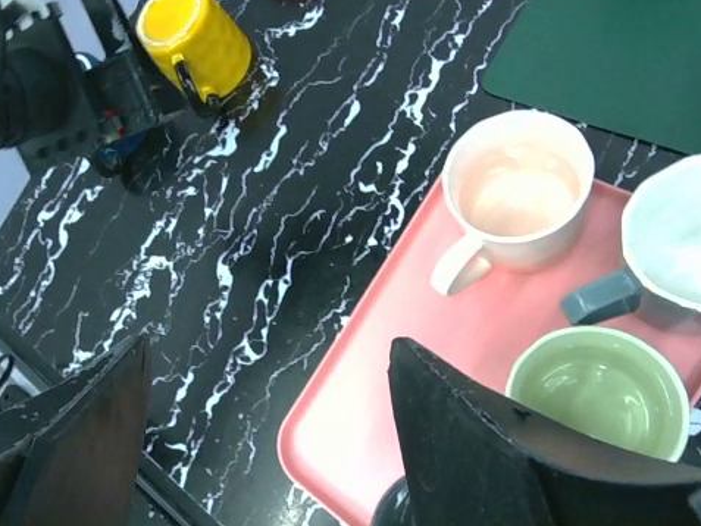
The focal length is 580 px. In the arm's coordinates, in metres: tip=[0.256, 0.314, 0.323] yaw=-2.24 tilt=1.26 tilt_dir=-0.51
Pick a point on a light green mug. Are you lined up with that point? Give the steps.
Light green mug: at (591, 378)
Going straight down, the gripper lands at: (464, 433)
Error right in the image ~ 0.087 m
Error up in the image ~ 0.030 m
Image right, in the arm's axes = (cos(yaw), sin(yaw)) = (cos(-2.24), sin(-2.24)) = (-0.620, -0.784)
Image up, in the arm's axes = (-sin(yaw), cos(yaw)) = (0.784, -0.620)
Move = error right * image right + error up * image up = 0.087 * (-0.620, -0.784) + 0.030 * (0.784, -0.620) = (-0.030, -0.087) m
Goal = tip + move = (0.256, 0.314) + (-0.030, -0.087) = (0.226, 0.227) m
Length of the move = sqrt((-0.030)**2 + (-0.087)**2) = 0.092 m
Lined up (within 0.02 m)? 0.092 >= 0.02, so no
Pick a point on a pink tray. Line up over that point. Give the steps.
Pink tray: at (337, 444)
Going straight down, the gripper lands at: (464, 433)
Error right in the image ~ -0.096 m
Error up in the image ~ -0.004 m
Image right, in the arm's axes = (cos(yaw), sin(yaw)) = (cos(-2.24), sin(-2.24)) = (-0.620, -0.784)
Image up, in the arm's axes = (-sin(yaw), cos(yaw)) = (0.784, -0.620)
Move = error right * image right + error up * image up = -0.096 * (-0.620, -0.784) + (-0.004) * (0.784, -0.620) = (0.056, 0.078) m
Goal = tip + move = (0.256, 0.314) + (0.056, 0.078) = (0.312, 0.392) m
Length of the move = sqrt(0.056**2 + 0.078**2) = 0.096 m
Lined up before the move (within 0.02 m)? 0.096 >= 0.02, so no
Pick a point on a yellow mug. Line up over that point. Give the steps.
Yellow mug: at (190, 37)
Going straight down, the gripper lands at: (464, 433)
Error right in the image ~ -0.187 m
Error up in the image ~ 0.349 m
Image right, in the arm's axes = (cos(yaw), sin(yaw)) = (cos(-2.24), sin(-2.24)) = (-0.620, -0.784)
Image up, in the arm's axes = (-sin(yaw), cos(yaw)) = (0.784, -0.620)
Move = error right * image right + error up * image up = -0.187 * (-0.620, -0.784) + 0.349 * (0.784, -0.620) = (0.390, -0.070) m
Goal = tip + move = (0.256, 0.314) + (0.390, -0.070) = (0.646, 0.244) m
Length of the move = sqrt(0.390**2 + (-0.070)**2) = 0.396 m
Lined up before the move (within 0.02 m)? 0.396 >= 0.02, so no
